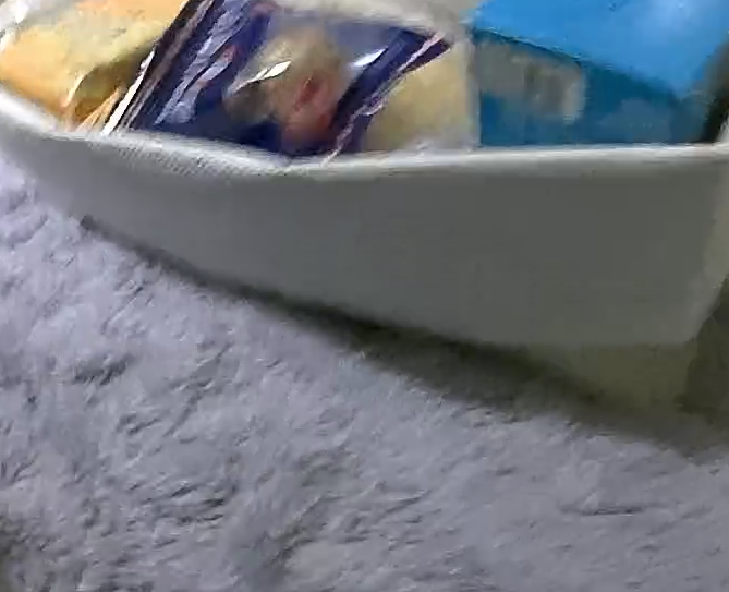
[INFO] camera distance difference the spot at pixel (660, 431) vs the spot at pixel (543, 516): 0.028 metres.
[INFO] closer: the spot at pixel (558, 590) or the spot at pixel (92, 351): The spot at pixel (558, 590).
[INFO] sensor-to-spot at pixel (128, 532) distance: 0.116 metres.
